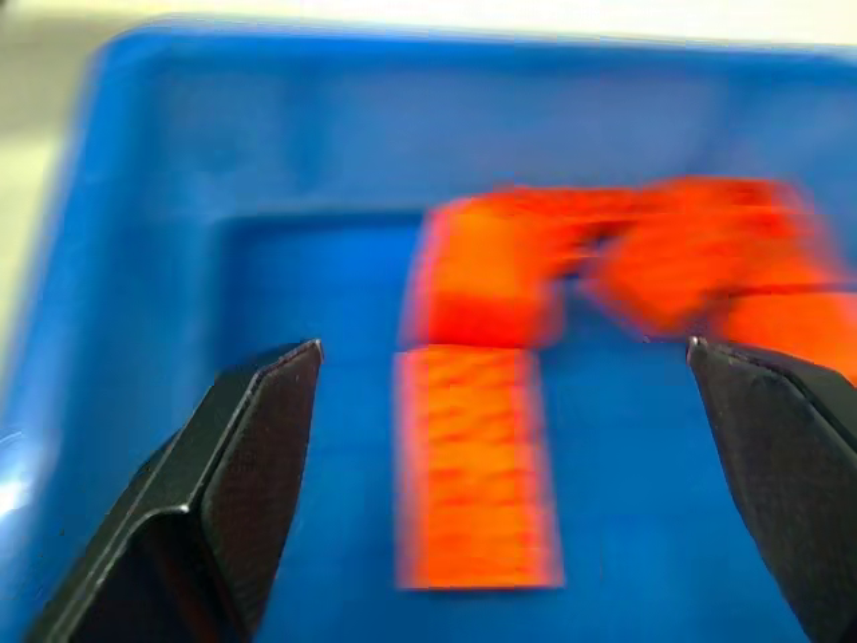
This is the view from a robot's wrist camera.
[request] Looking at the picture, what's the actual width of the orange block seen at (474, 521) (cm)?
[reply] 4.2 cm
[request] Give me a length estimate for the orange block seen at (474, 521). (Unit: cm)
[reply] 6.2 cm
